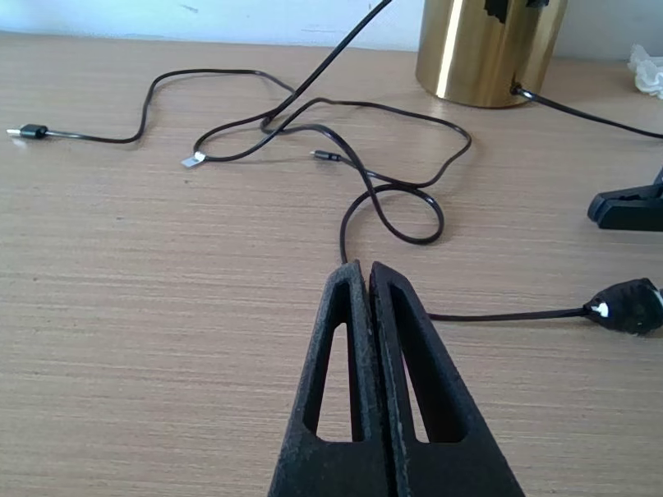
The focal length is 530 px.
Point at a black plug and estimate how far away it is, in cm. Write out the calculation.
Location: (632, 309)
Endpoints: (618, 283), (645, 334)
Span in pixels = √((645 − 618)² + (334 − 283)²) = 58 px
Real span ≈ 3.5 cm
Depth = focal length × real span / span in pixels = 530 × 3.5 / 58 = 32.0 cm
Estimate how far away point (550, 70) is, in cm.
55.7
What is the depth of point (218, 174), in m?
0.419
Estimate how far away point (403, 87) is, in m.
0.524
